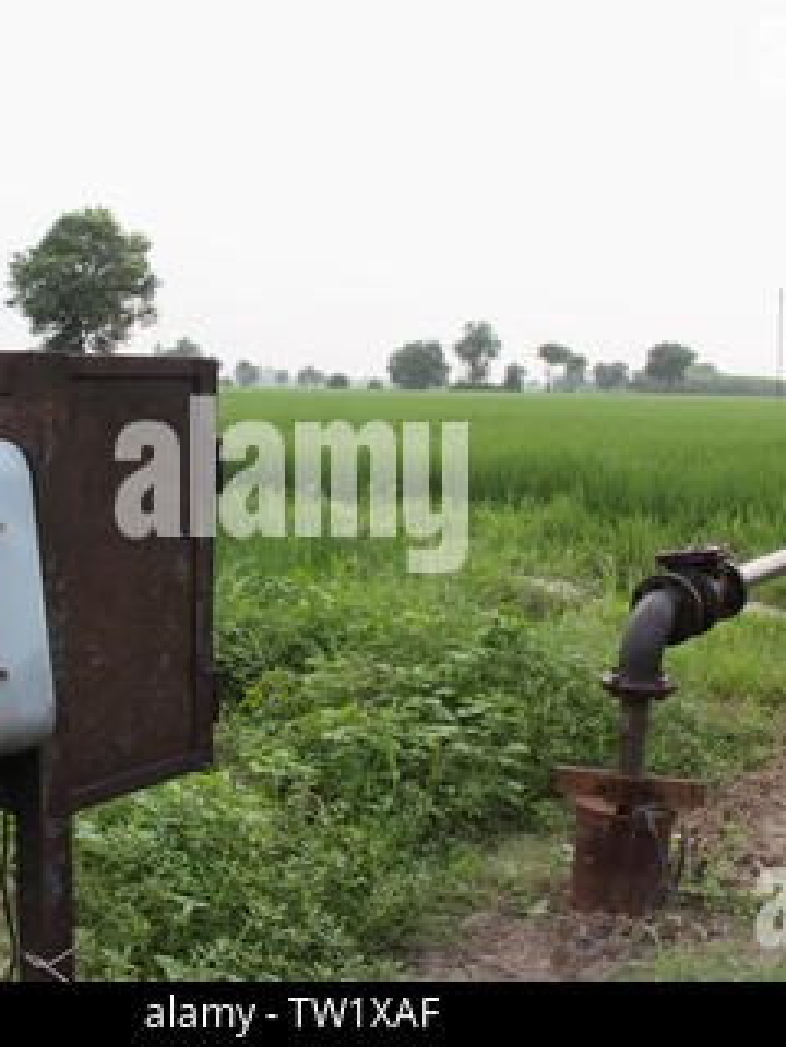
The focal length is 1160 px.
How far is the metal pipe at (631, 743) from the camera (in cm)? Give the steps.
Edge pixels: (636, 698), (629, 777)
True size ≈ 16.6 cm
Size in pixels = √((636 − 629)² + (777 − 698)²) = 79 px
Depth = focal length × true size / size in pixels = 1160 × 16.6 / 79 = 243.7 cm
